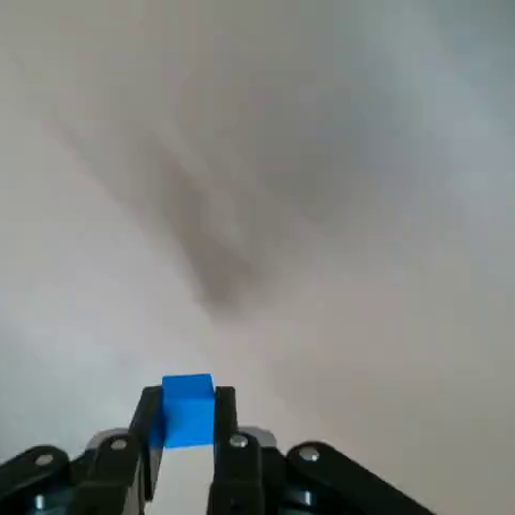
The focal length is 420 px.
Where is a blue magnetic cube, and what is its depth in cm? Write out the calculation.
Position in the image: (188, 394)
Opposite edges: (187, 376), (190, 445)
Apparent span = sqrt((190 - 187)^2 + (445 - 376)^2) = 69 px
True span ≈ 2.3 cm
Depth = focal length * true span / apparent span = 420 * 2.3 / 69 = 14.0 cm
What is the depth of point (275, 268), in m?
0.21
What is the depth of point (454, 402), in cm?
22.4
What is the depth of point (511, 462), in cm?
23.4
